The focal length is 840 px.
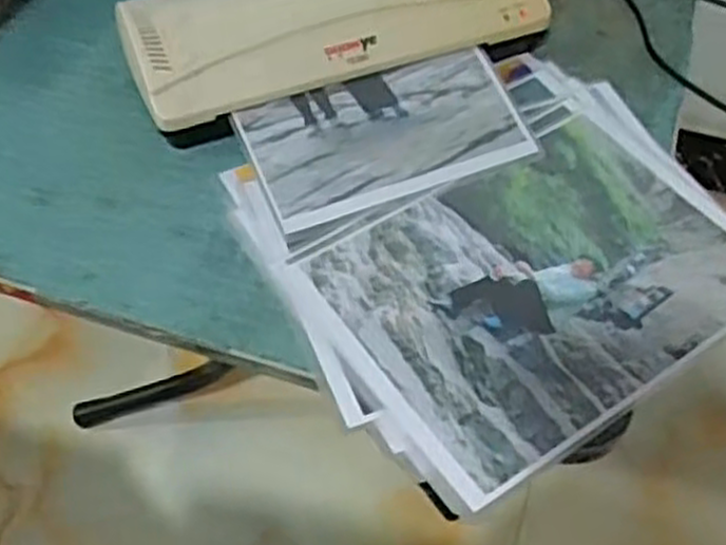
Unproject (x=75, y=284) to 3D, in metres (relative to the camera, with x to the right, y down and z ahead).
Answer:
(-0.200, 0.008, 0.588)

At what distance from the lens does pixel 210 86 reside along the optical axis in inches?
25.40

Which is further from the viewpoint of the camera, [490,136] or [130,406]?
[130,406]

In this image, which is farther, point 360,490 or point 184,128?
point 360,490

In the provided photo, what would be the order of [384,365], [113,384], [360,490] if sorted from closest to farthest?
[384,365], [360,490], [113,384]

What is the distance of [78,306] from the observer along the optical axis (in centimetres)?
58.4

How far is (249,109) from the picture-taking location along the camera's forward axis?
2.139 feet

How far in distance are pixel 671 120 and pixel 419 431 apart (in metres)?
0.36

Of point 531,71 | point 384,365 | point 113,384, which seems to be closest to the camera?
point 384,365

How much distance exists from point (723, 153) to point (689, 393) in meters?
0.40

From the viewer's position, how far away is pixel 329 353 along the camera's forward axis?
1.803 ft

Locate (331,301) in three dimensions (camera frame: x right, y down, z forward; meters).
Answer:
(-0.021, 0.020, 0.574)

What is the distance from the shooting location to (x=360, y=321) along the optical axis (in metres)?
0.56

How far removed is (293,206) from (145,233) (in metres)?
0.11

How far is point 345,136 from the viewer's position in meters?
0.65

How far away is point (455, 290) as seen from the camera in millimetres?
580

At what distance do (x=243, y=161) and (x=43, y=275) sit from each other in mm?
167

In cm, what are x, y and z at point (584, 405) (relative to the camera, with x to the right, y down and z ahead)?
(13.9, 8.4, 53.0)

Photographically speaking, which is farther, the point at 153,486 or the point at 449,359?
the point at 153,486

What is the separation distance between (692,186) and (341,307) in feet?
0.95

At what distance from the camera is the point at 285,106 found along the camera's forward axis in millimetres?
656

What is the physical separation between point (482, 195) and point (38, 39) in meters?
0.41

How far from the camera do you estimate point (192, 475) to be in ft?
3.16
